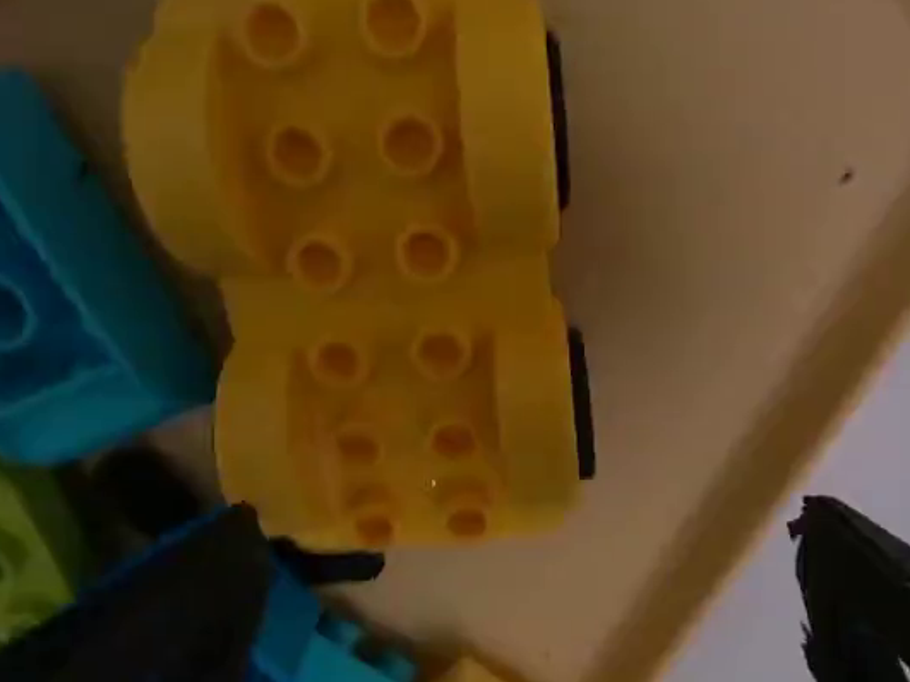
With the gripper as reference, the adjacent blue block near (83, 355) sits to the left.
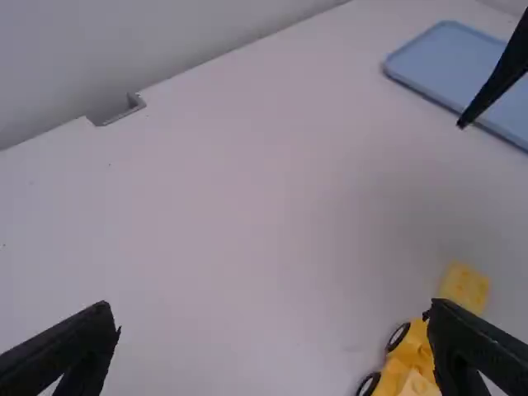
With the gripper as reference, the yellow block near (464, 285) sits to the right.
